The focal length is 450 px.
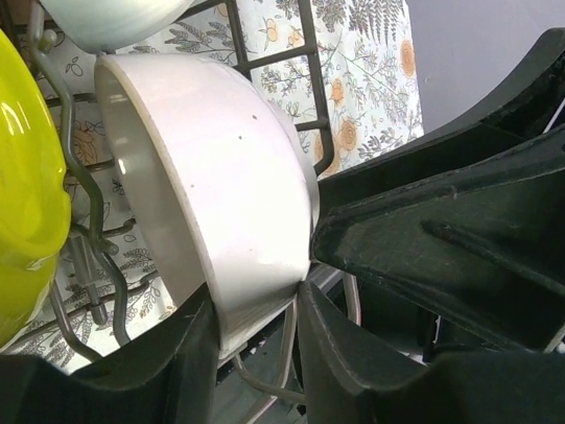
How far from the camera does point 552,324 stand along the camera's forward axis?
13.4cm

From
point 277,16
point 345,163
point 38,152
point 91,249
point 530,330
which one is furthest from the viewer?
point 345,163

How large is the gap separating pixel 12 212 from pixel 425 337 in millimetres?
305

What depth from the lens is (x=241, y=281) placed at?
0.12 metres

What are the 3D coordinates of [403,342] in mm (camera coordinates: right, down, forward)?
(93, 100, 345)

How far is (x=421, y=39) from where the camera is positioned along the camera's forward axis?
0.59 metres

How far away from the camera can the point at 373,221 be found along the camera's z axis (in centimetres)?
13.6

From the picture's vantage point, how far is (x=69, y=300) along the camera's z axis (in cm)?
19.0

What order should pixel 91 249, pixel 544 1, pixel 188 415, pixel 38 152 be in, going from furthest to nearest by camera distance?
1. pixel 544 1
2. pixel 91 249
3. pixel 38 152
4. pixel 188 415

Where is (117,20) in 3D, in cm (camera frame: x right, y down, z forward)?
(-4.5, -5.2, 12.1)

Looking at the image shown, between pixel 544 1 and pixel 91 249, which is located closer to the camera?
pixel 91 249

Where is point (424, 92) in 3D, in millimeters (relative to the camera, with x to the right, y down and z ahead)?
(190, -160, 613)

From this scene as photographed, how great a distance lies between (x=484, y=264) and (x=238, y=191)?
79mm

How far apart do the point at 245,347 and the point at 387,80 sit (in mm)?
319

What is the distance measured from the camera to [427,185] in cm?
13.5

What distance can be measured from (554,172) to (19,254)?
0.13 meters

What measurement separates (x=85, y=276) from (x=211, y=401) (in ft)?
0.35

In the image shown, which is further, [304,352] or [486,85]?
[486,85]

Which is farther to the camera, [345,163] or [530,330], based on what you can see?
[345,163]

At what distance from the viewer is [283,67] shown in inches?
12.66

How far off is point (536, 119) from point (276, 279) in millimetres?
117

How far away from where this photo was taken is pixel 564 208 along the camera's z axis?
0.433ft

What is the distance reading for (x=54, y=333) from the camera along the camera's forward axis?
18.4cm
